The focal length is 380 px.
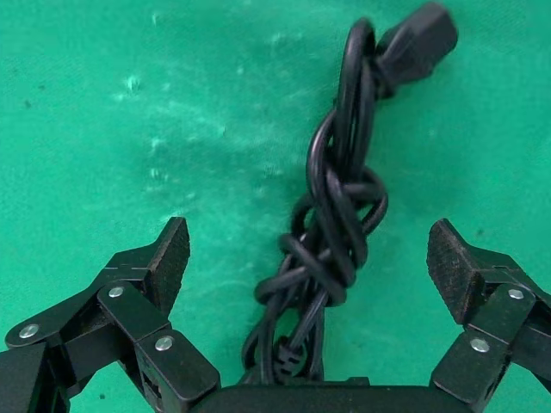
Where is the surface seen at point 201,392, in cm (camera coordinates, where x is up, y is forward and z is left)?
(-3.7, 7.5, 1.5)

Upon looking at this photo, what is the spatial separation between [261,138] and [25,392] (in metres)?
0.122

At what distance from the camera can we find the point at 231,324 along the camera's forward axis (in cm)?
19.3

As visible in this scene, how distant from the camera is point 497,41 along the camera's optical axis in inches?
6.22

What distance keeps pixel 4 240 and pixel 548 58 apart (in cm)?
26.1

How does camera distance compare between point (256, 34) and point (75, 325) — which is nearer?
point (75, 325)

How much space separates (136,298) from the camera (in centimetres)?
10.4

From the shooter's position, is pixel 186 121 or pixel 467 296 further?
pixel 186 121

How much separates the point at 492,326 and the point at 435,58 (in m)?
0.106

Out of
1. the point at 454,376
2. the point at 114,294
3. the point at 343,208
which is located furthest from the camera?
the point at 343,208

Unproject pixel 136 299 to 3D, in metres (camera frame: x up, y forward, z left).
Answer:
(-0.026, 0.103, 0.038)

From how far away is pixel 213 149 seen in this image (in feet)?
0.553

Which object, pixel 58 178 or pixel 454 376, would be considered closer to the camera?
pixel 454 376

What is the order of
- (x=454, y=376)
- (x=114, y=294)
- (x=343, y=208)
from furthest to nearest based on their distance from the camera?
(x=343, y=208) > (x=114, y=294) > (x=454, y=376)

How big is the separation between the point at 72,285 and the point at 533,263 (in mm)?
230

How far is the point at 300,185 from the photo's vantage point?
0.569ft

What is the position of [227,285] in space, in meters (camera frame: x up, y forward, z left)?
(-0.039, 0.187, 0.024)

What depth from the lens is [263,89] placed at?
162 mm

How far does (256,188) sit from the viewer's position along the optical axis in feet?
0.570

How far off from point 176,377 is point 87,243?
0.124m

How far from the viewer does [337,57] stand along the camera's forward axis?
15.9 cm

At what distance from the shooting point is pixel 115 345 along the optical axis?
104mm

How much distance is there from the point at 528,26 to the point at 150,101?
0.165 meters
